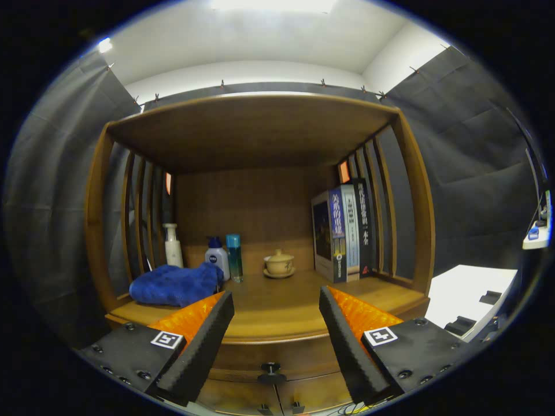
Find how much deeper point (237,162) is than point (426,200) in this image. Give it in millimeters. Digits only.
279
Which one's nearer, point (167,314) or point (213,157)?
point (167,314)
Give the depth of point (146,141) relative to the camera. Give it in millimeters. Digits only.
290
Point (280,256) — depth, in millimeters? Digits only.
481
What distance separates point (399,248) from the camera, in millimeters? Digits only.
864
